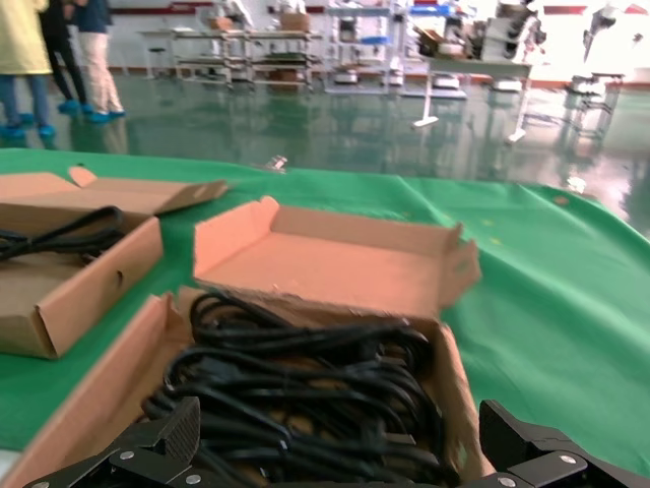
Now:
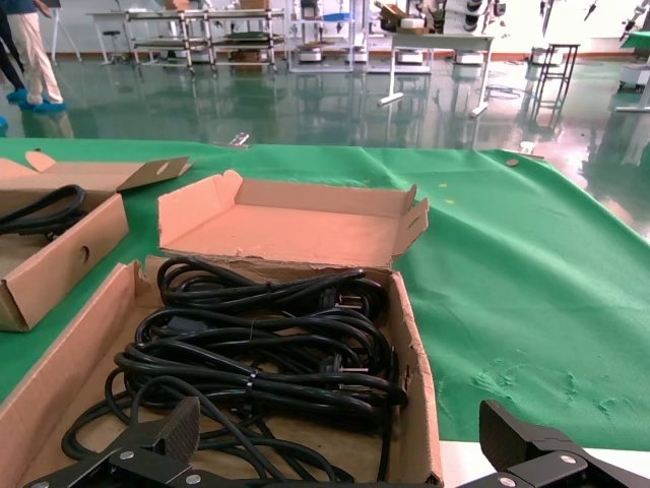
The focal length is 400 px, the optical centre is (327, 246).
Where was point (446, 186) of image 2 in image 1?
[491, 224]
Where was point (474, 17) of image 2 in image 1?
[514, 45]
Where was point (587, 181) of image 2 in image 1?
[630, 216]
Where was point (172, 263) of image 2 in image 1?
[205, 297]
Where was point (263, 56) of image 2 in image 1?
[300, 76]
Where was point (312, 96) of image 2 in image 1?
[345, 116]
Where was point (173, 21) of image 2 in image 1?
[215, 41]
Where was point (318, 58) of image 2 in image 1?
[353, 79]
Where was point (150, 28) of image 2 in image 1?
[194, 47]
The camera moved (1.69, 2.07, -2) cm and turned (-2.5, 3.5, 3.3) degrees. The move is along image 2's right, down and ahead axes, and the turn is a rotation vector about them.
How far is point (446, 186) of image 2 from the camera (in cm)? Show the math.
Same point in image 1: (491, 224)
Lens distortion: small
Without the rotation = (491, 224) rotated by (2.5, -3.5, -3.3) degrees = (462, 199)
Shift in x = 462 − 446 = 16 px
Pixels from centre = 462 − 327 = 135 px
Depth = (focal length × move right − pixels from centre × move ahead) / shift = (400 × 1.69 − 135 × (-2)) / 16 = (676 − (-270)) / 16 = 946 / 16 = 59.1 cm
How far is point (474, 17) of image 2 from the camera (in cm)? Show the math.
Same point in image 1: (514, 45)
Lens distortion: small
Without the rotation = (514, 45) rotated by (2.5, -3.5, -3.3) degrees = (477, 18)
Shift in x = 477 − 474 = 3 px, too small to triangulate
Depth by eye ≈ 289.1 cm
